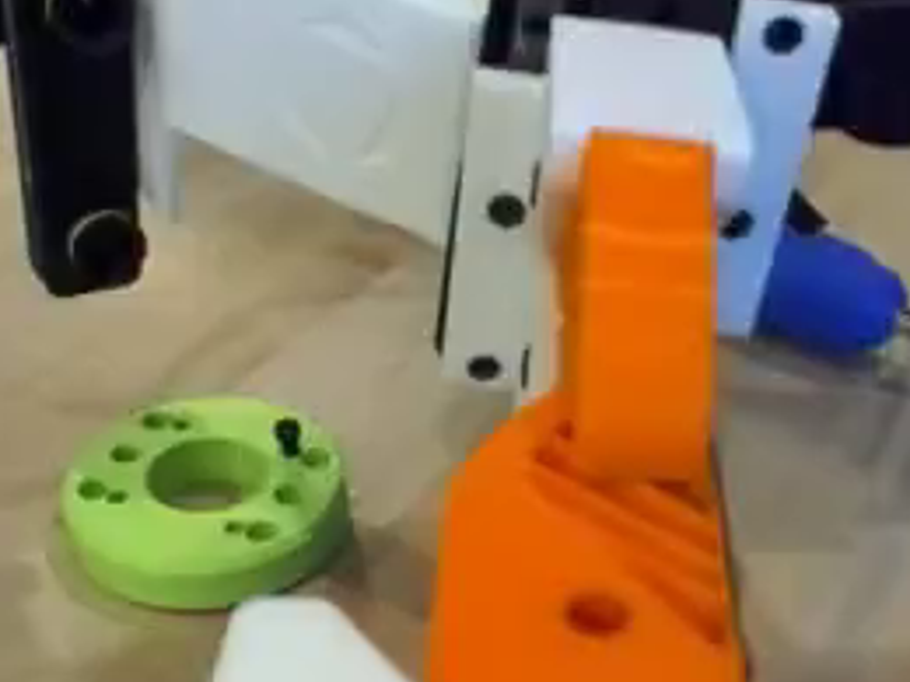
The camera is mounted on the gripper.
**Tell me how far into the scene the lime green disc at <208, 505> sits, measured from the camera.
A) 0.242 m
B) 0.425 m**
B)

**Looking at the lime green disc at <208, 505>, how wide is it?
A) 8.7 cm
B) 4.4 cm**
A)

